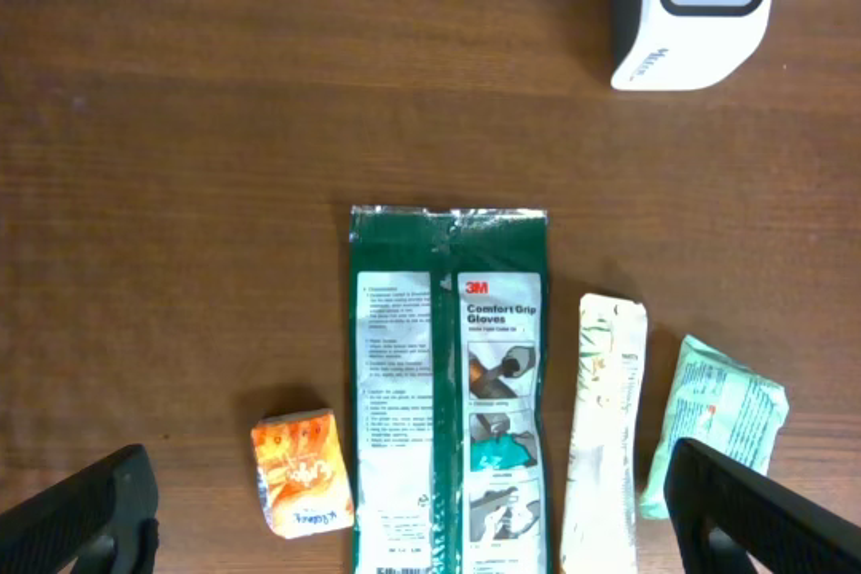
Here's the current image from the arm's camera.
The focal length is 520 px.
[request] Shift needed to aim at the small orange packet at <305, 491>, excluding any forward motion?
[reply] 69 mm left; 188 mm down.
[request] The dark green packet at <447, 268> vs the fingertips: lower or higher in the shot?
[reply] Higher.
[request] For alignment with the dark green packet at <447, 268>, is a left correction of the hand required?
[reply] No.
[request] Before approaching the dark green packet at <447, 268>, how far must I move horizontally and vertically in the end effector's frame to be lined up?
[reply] 23 mm right; 76 mm down.
